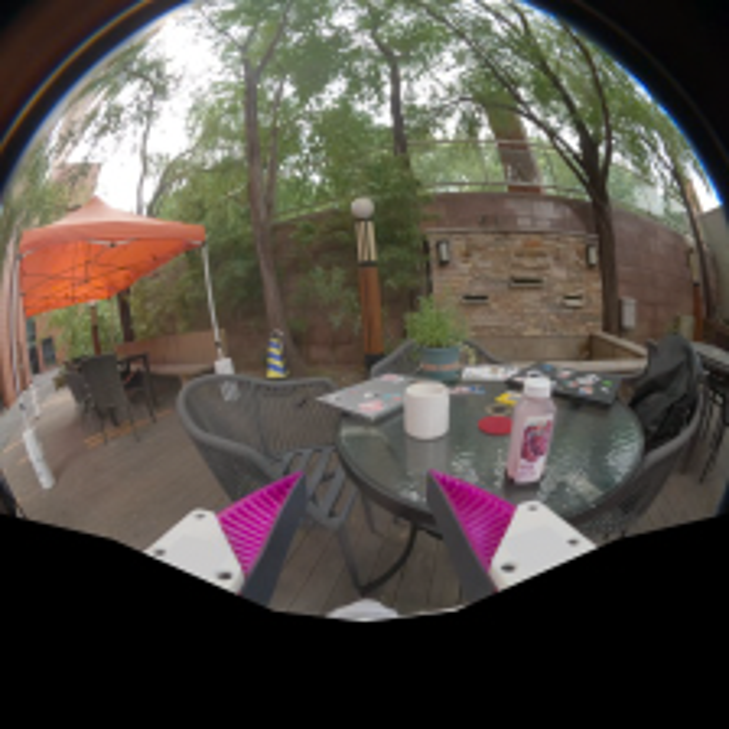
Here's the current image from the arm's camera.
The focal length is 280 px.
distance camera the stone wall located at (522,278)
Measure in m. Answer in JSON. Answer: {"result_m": 3.167}
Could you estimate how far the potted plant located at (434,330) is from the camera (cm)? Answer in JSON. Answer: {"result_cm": 88.8}
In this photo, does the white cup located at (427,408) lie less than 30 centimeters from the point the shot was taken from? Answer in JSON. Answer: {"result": false}
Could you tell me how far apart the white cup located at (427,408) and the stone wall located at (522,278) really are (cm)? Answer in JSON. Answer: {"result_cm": 344.4}
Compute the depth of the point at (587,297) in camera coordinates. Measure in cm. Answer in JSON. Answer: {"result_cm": 301.3}
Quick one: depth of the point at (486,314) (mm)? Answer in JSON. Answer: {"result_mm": 3359}
